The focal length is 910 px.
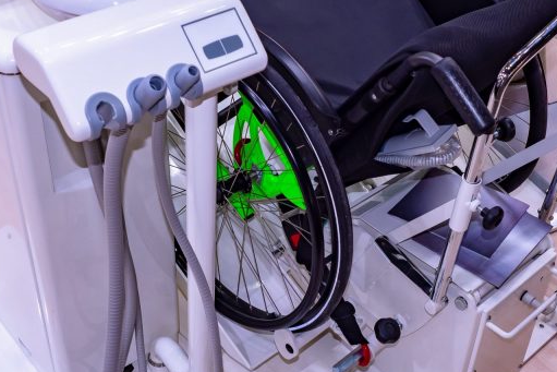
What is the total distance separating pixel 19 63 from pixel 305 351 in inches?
35.0

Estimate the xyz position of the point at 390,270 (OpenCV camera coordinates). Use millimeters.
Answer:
(188, 140, 1511)

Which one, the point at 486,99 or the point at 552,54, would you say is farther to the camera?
the point at 552,54

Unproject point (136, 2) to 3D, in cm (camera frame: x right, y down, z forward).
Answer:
(-16, -21, 105)

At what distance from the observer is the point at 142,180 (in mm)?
1360

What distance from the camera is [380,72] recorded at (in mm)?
1277

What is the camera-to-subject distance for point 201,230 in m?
1.24

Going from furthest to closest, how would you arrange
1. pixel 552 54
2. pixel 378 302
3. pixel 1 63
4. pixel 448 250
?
pixel 552 54 > pixel 378 302 > pixel 448 250 > pixel 1 63

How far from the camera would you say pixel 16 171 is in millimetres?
1244

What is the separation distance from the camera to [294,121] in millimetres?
1242

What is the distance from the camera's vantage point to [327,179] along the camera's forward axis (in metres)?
1.24

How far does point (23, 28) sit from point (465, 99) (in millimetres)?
557

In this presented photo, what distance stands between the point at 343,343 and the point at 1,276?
63 centimetres

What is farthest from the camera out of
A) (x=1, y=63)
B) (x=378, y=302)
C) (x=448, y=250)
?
(x=378, y=302)

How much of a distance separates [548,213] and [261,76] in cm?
57

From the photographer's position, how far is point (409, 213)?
4.91 ft

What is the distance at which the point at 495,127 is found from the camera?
1139 millimetres

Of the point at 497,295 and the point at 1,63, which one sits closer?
the point at 1,63

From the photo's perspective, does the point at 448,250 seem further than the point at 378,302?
No

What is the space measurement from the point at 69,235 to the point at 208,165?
11.1 inches

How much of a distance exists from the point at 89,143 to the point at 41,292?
1.12ft

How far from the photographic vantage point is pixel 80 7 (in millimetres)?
1089

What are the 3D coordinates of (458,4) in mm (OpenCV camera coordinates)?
(323, -325, 1616)
